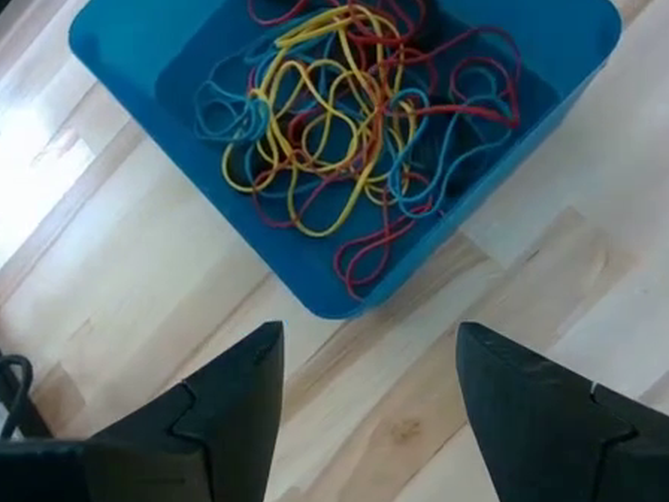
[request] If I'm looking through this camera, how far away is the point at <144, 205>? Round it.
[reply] 13 in
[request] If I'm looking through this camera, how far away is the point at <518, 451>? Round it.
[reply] 3 in
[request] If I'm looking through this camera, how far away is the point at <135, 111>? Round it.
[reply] 11 in
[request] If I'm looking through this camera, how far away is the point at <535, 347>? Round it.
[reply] 10 in
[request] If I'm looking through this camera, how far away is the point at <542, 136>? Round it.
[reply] 10 in
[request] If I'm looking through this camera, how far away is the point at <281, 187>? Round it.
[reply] 12 in
